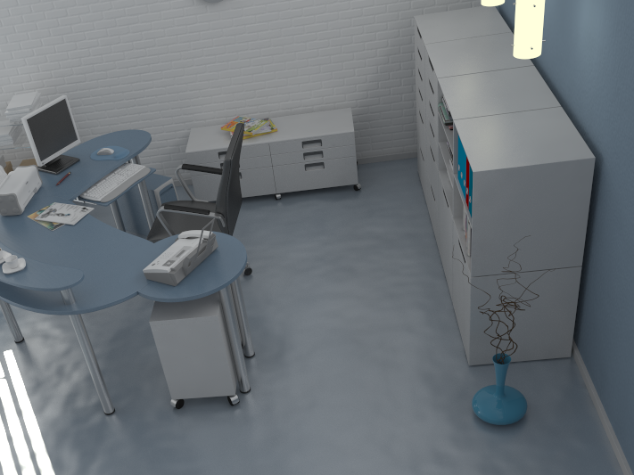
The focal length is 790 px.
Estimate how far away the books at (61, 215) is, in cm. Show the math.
Endpoints: (37, 218), (93, 209)
Physical span ≈ 33.8 cm
Apparent span = √((93 - 37)² + (218 - 209)²) = 57 px
Distance from the camera = focal length · physical span / apparent span = 790 · 33.8 / 57 = 468.5 cm
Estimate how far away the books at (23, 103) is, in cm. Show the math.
Endpoints: (5, 113), (41, 92)
Physical span ≈ 30.8 cm
Apparent span = √((41 - 5)² + (113 - 92)²) = 42 px
Distance from the camera = focal length · physical span / apparent span = 790 · 30.8 / 42 = 579.3 cm
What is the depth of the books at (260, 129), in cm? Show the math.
Endpoints: (243, 134), (276, 127)
Physical span ≈ 24.9 cm
Apparent span = √((276 - 243)² + (134 - 127)²) = 34 px
Distance from the camera = focal length · physical span / apparent span = 790 · 24.9 / 34 = 578.6 cm
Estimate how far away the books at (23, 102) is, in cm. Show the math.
Endpoints: (5, 111), (40, 92)
Physical span ≈ 29.3 cm
Apparent span = √((40 - 5)² + (111 - 92)²) = 40 px
Distance from the camera = focal length · physical span / apparent span = 790 · 29.3 / 40 = 578.7 cm
